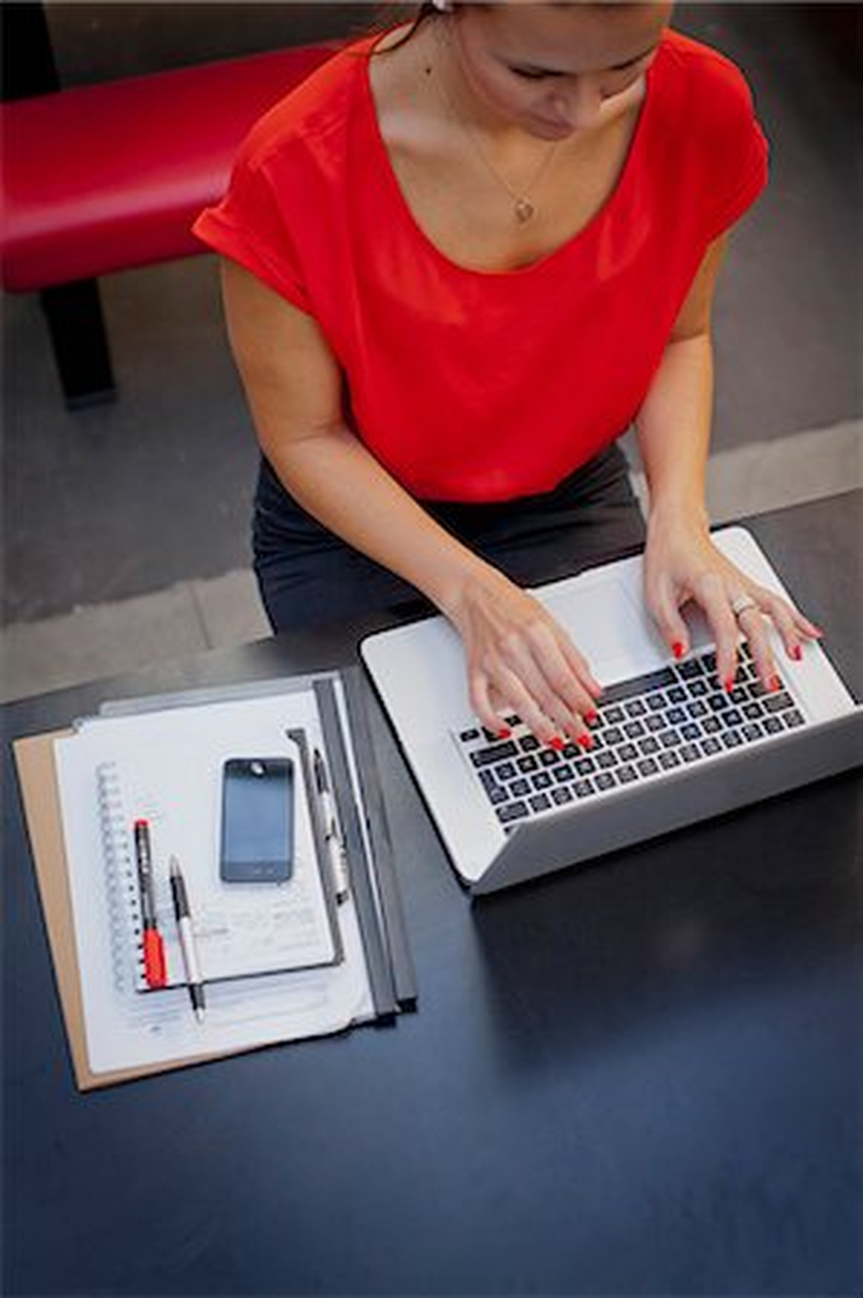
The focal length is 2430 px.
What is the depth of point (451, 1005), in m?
1.94
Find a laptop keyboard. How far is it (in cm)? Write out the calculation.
Position in the image: (630, 736)
Edges: (480, 783), (786, 690)
Apparent size = √((786 − 480)² + (783 − 690)²) = 320 px
Real size ≈ 26.9 cm
Distance from the camera = focal length × real size / apparent size = 2430 × 26.9 / 320 = 204.3 cm
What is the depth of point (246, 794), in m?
2.01
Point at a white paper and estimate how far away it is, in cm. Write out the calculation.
Position in the image: (191, 840)
Edges: (165, 713), (220, 1051)
Apparent size = √((220 − 165)² + (1051 − 713)²) = 342 px
Real size ≈ 27.4 cm
Distance from the camera = focal length × real size / apparent size = 2430 × 27.4 / 342 = 194.7 cm
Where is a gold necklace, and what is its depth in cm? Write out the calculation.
Position in the image: (483, 157)
Edges: (431, 64), (535, 214)
Apparent size = √((535 − 431)² + (214 − 64)²) = 183 px
Real size ≈ 16.3 cm
Distance from the camera = focal length × real size / apparent size = 2430 × 16.3 / 183 = 216.4 cm
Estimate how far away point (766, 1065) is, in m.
1.92
